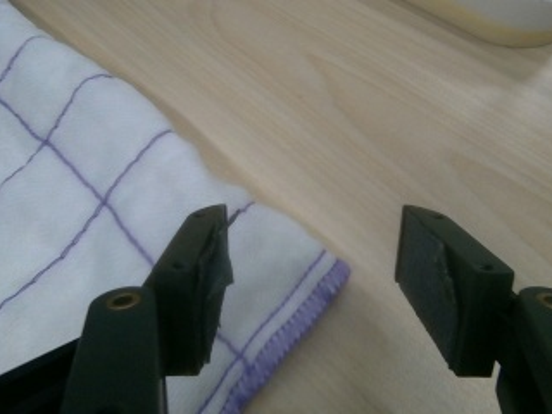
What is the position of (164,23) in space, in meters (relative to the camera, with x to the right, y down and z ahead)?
(-0.061, -0.101, 0.206)

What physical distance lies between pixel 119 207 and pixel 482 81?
0.172m

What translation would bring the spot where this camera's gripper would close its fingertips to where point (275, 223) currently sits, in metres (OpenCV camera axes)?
(-0.010, -0.003, 0.018)

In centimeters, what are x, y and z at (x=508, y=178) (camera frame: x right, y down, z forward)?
(9.5, -1.2, 15.1)

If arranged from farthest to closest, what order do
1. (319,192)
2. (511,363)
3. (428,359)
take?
1. (319,192)
2. (428,359)
3. (511,363)

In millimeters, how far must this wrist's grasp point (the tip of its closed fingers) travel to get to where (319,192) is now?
45

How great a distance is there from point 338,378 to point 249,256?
5.0 cm

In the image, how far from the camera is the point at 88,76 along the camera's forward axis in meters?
0.175

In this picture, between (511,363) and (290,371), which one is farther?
(290,371)

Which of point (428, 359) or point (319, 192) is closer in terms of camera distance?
point (428, 359)

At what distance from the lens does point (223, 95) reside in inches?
7.08

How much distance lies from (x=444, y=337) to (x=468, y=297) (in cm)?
1.2

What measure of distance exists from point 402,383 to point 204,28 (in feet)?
0.628

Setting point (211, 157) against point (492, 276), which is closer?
point (492, 276)

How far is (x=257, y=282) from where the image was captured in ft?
0.393

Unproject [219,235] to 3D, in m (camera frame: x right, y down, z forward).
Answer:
(-0.013, 0.007, 0.089)

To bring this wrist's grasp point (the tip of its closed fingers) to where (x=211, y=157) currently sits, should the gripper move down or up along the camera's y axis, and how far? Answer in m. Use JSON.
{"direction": "up", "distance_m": 0.030}

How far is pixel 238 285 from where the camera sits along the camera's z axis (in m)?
0.119

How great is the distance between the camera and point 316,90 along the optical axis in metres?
0.178

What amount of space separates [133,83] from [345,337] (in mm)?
154

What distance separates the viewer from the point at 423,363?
0.403ft

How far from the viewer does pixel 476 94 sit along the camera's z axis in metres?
0.171

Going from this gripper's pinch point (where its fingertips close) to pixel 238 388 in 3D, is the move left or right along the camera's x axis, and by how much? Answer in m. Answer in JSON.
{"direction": "left", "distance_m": 0.021}

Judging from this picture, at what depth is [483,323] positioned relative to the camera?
6.9 cm

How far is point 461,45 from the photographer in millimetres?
185

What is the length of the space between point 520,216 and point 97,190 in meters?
0.171

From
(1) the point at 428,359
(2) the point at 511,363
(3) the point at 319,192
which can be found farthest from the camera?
(3) the point at 319,192
